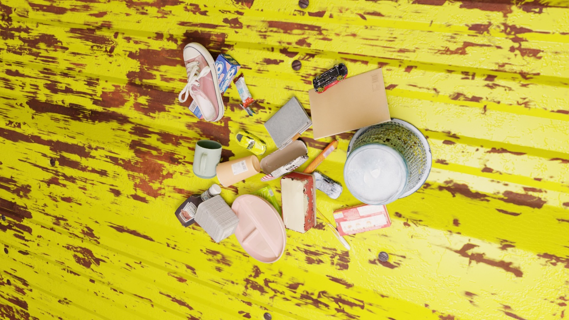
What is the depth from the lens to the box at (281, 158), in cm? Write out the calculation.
Edge pixels: (260, 178), (307, 152)
True size across the line of sight: about 15.6 cm
Apparent size = sqrt((307 - 260)^2 + (178 - 152)^2) = 54 px
Focal length: about 410 px
Distance = focal length * true size / apparent size = 410 * 15.6 / 54 = 118.4 cm
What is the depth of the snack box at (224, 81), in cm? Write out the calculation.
Edge pixels: (231, 56), (197, 117)
True size across the line of sight: about 21.3 cm
Apparent size = sqrt((231 - 197)^2 + (117 - 56)^2) = 70 px
Distance = focal length * true size / apparent size = 410 * 21.3 / 70 = 124.8 cm
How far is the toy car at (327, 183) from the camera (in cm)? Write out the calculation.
Edge pixels: (312, 174), (342, 191)
True size across the line of sight: about 9.9 cm
Apparent size = sqrt((342 - 312)^2 + (191 - 174)^2) = 34 px
Distance = focal length * true size / apparent size = 410 * 9.9 / 34 = 119.4 cm
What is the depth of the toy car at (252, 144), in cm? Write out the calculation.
Edge pixels: (236, 133), (265, 151)
True size across the line of sight: about 10.4 cm
Apparent size = sqrt((265 - 236)^2 + (151 - 133)^2) = 34 px
Distance = focal length * true size / apparent size = 410 * 10.4 / 34 = 125.4 cm
